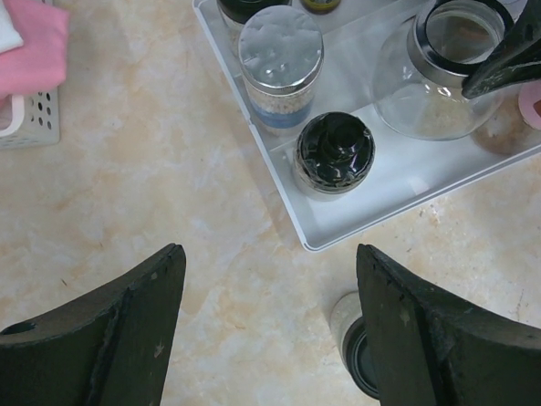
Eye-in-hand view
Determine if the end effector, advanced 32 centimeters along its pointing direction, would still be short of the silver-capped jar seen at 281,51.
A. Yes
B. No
B
